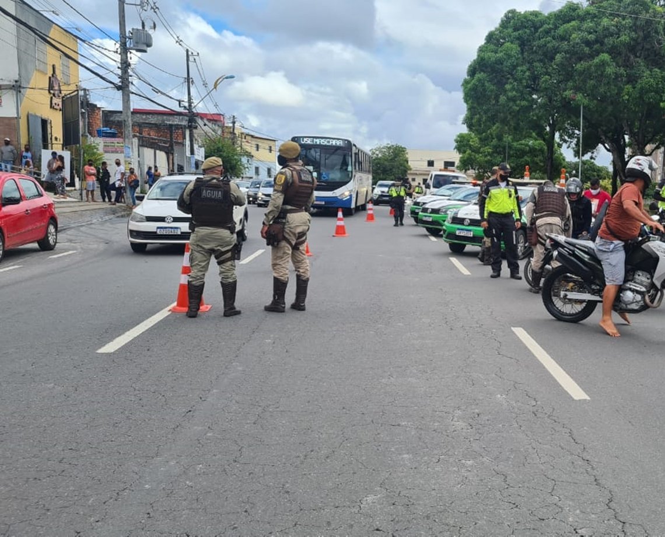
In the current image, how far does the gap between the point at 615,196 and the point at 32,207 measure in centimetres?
1126

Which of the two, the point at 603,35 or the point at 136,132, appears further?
the point at 136,132

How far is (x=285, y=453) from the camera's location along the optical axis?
423cm

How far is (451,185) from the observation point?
24.4m

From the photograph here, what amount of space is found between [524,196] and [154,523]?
1412cm

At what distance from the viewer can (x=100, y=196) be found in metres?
36.4

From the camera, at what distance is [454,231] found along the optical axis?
15.4m

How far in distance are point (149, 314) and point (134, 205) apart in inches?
874

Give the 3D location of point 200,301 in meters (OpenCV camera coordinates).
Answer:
(-1.54, 0.39, 8.48)

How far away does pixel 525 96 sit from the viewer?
115 feet

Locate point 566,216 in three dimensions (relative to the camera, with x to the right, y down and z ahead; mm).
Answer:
(3519, -786, 10898)

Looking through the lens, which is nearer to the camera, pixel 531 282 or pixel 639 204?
pixel 639 204

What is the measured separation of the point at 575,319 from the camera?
8.20 meters

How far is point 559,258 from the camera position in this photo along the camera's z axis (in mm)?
8141

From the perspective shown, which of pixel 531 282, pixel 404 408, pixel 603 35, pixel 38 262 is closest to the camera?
pixel 404 408

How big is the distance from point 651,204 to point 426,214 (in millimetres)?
8540

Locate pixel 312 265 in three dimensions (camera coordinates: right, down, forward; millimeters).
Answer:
(-370, -48, 13305)

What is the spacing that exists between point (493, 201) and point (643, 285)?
4551mm

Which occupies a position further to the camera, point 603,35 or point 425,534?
point 603,35

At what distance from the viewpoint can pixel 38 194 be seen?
1508 centimetres

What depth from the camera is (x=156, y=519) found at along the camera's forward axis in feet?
11.2

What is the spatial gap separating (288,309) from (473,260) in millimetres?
6888

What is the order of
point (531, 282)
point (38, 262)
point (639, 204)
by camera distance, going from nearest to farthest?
point (639, 204) → point (531, 282) → point (38, 262)
